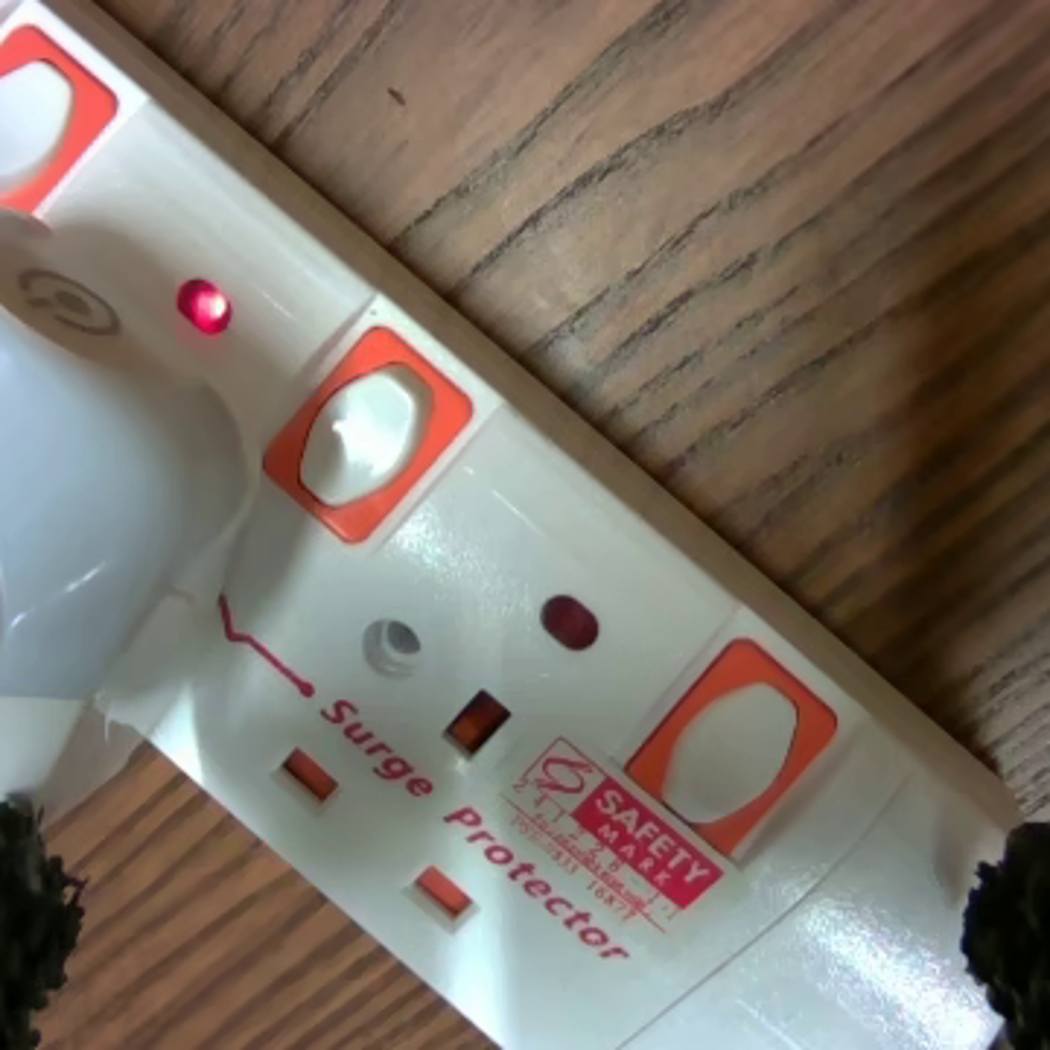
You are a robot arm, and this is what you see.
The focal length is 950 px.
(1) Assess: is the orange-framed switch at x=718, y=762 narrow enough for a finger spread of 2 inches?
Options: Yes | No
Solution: Yes
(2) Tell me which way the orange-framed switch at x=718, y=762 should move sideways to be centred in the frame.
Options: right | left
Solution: left
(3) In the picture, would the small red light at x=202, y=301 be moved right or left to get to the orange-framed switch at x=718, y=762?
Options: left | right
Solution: right
